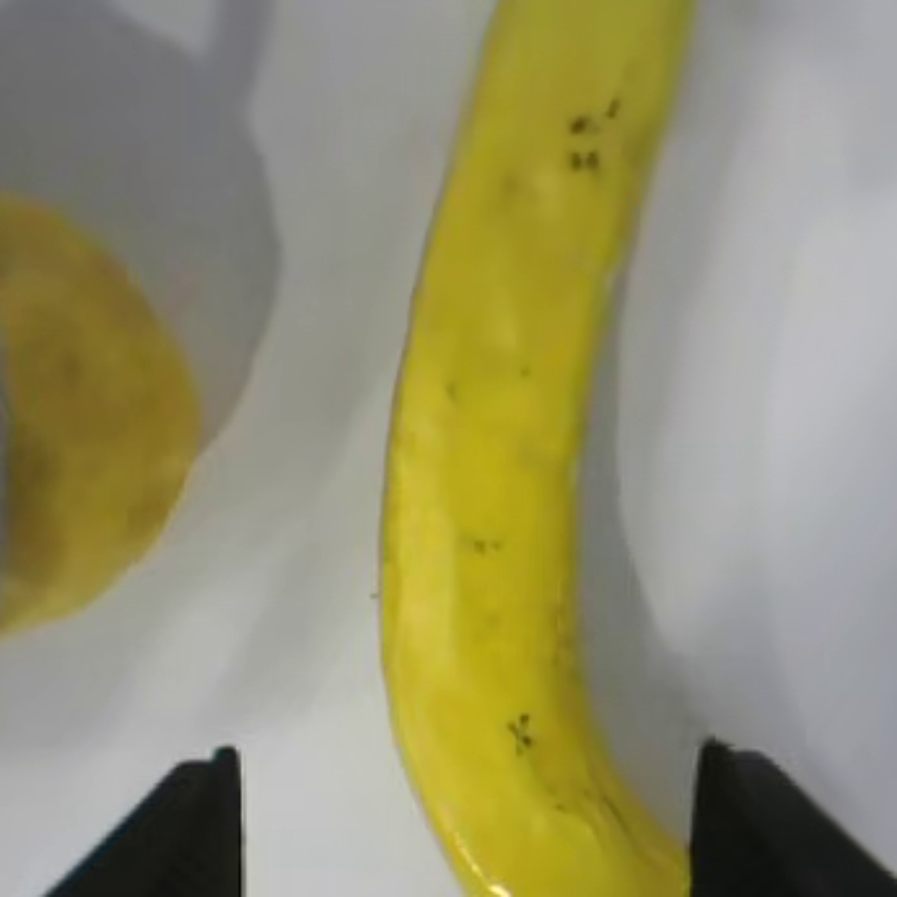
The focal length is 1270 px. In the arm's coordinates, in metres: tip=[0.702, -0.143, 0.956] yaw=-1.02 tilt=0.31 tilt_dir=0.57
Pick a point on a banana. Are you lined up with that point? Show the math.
Banana: at (519, 548)
Spot straight below the gripper: (451, 652)
Gap right in the image ~ 0.012 m
Gap up in the image ~ 0.017 m
Image right, in the arm's axes = (cos(yaw), sin(yaw)) = (cos(-1.02), sin(-1.02)) = (0.523, -0.852)
Image up, in the arm's axes = (-sin(yaw), cos(yaw)) = (0.852, 0.523)
Move = gap right * image right + gap up * image up = 0.012 * (0.523, -0.852) + 0.017 * (0.852, 0.523) = (0.021, -0.001) m
Goal = tip + move = (0.702, -0.143) + (0.021, -0.001) = (0.723, -0.144) m
Length of the move = sqrt(0.021**2 + (-0.001)**2) = 0.021 m
Lined up (within 0.02 m)? 0.021 >= 0.02, so no
